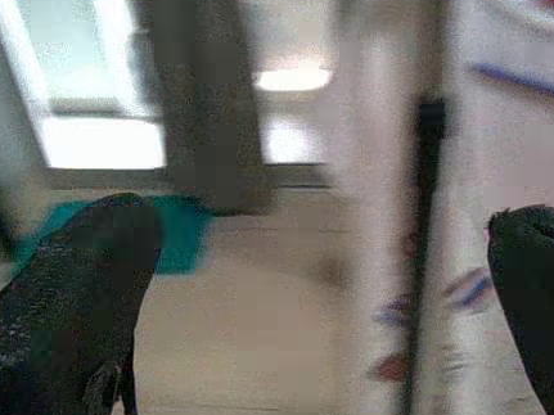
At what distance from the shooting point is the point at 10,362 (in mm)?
61

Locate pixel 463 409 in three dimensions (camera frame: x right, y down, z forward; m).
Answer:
(0.197, 0.213, 0.558)

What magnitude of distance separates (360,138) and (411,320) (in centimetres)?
17.2

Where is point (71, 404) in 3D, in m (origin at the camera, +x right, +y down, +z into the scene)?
(-0.026, 0.025, 0.067)

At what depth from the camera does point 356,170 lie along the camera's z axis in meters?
0.479

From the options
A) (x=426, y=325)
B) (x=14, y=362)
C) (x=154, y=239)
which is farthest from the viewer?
(x=426, y=325)

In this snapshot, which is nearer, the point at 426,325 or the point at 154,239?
the point at 154,239

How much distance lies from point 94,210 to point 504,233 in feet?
0.246

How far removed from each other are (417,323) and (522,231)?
1.336 feet

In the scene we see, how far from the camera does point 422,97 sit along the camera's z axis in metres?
0.362

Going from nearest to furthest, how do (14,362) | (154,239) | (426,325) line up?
(14,362) < (154,239) < (426,325)

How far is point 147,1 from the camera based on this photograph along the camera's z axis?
3.462 ft

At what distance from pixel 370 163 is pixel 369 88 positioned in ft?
0.241

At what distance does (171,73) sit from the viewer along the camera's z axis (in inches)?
44.48

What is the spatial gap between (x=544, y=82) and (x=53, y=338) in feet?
1.351

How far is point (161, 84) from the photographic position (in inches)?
44.96

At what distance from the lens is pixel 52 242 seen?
0.262 feet

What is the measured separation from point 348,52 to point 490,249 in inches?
13.17

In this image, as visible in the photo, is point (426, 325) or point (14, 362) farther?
point (426, 325)

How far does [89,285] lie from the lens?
72 millimetres

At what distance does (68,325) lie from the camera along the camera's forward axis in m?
0.067

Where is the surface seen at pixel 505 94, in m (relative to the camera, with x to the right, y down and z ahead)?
(0.178, -0.088, 0.401)
